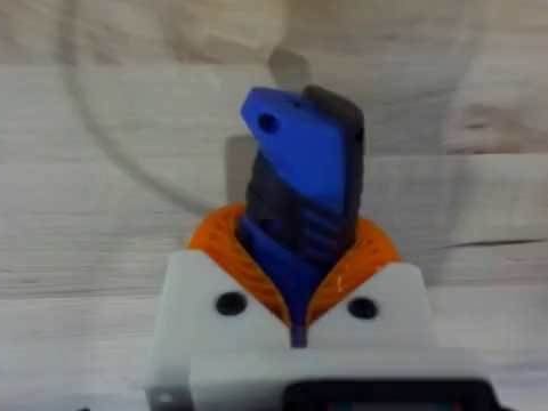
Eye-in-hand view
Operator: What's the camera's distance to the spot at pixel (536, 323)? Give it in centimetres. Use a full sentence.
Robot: In this image, the depth of the spot at pixel (536, 323) is roughly 28.5 cm.
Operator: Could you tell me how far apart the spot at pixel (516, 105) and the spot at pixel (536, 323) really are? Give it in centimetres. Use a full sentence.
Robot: From the spot at pixel (516, 105) to the spot at pixel (536, 323) it is 16.7 cm.
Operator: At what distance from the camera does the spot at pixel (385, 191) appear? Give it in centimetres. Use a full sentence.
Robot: In camera coordinates, the spot at pixel (385, 191) has a depth of 22.7 cm.
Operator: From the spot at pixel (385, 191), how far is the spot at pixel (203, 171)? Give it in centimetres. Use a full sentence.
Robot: The real-world distance between the spot at pixel (385, 191) and the spot at pixel (203, 171) is approximately 9.8 cm.
